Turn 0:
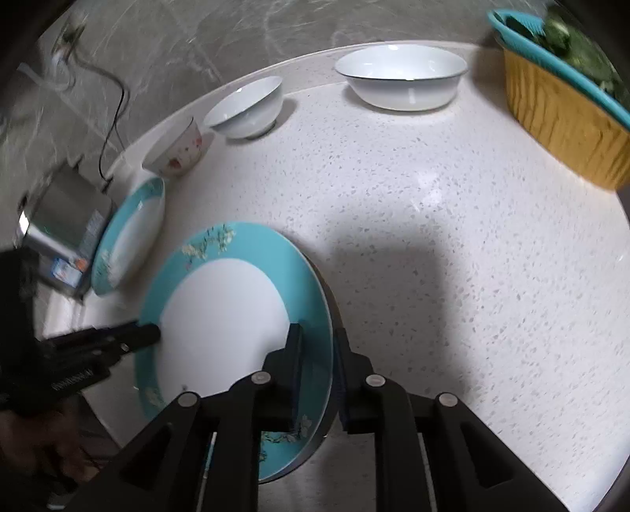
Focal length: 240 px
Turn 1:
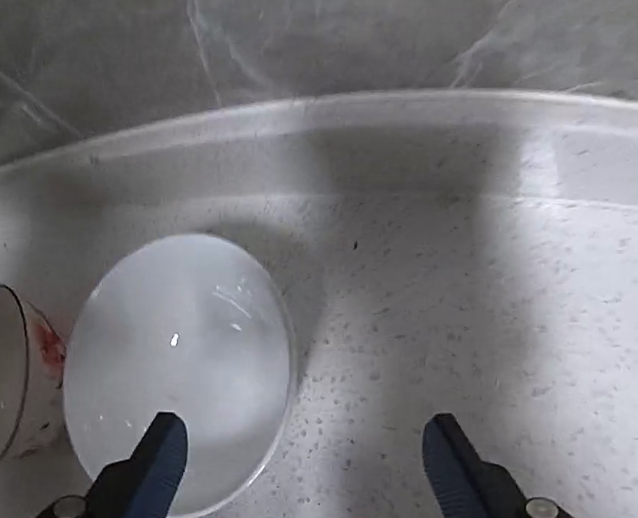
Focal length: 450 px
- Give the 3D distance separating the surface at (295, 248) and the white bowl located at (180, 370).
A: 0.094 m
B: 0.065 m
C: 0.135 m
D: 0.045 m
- A
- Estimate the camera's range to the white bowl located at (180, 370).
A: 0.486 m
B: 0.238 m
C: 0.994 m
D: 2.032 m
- B
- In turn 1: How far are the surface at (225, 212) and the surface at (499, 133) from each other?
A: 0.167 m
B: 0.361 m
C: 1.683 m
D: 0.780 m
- A
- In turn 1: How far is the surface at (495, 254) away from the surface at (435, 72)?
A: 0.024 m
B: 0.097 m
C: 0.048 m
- B
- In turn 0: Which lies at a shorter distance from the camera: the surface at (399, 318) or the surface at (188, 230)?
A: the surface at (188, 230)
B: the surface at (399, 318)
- B
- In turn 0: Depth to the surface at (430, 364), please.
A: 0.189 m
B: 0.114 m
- B
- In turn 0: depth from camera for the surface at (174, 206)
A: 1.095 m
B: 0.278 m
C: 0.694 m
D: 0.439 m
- B
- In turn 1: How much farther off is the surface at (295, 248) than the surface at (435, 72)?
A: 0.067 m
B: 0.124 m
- A
